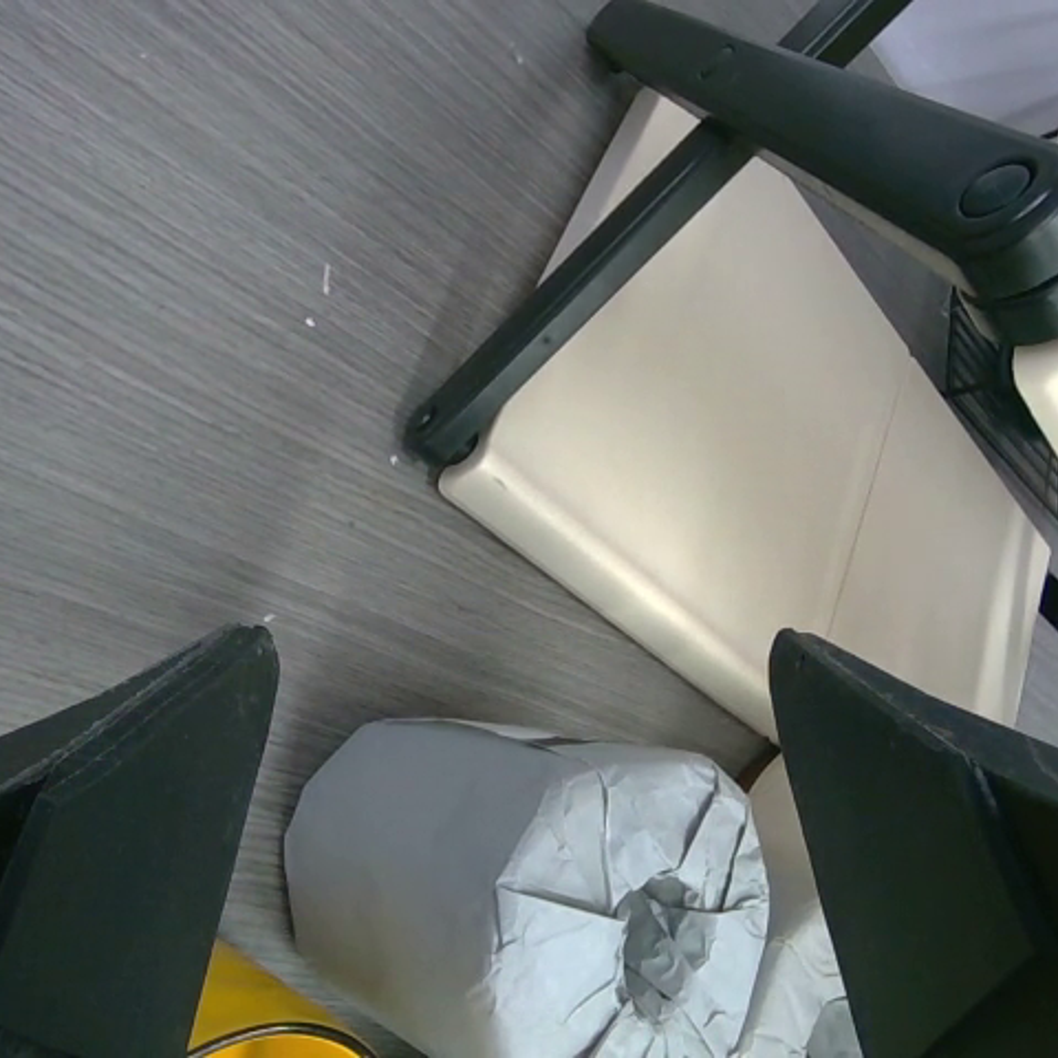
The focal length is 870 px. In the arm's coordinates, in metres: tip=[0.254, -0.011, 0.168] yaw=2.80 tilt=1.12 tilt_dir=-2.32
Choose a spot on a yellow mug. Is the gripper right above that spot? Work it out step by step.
Yellow mug: at (252, 1015)
Going straight down, the gripper lands at: (208, 631)
Gap right in the picture ≈ -0.014 m (as if seen from straight overhead; perspective puts the point's pixel right of the landing spot)
Gap up in the picture ≈ -0.085 m
Picture right, in the arm's axes = (cos(yaw), sin(yaw)) = (cos(2.80), sin(2.80)) = (-0.942, 0.335)
Picture up, in the arm's axes = (-sin(yaw), cos(yaw)) = (-0.335, -0.942)
Move = gap right × picture right + gap up × picture up = -0.014 × (-0.942, 0.335) + (-0.085) × (-0.335, -0.942) = (0.042, 0.075) m
Target = tip + move = (0.254, -0.011) + (0.042, 0.075) = (0.296, 0.064) m
Length of the move = √(0.042² + 0.075²) = 0.086 m
Lined up (within 0.02 m)? 0.086 ≥ 0.02, so no
